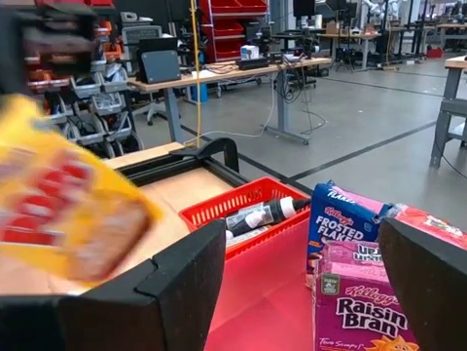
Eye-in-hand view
### As viewed from the wrist camera, by how much is the pink Raisin Bran box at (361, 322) above or below the gripper's line?
112 millimetres down

### What's the distance from my viewpoint to the blue packet?
288 millimetres

### How far does the blue packet sit to either side of the jaws?
56 millimetres right

### In which lateral direction, left or right, does the pink Raisin Bran box sit relative to the gripper?
Right

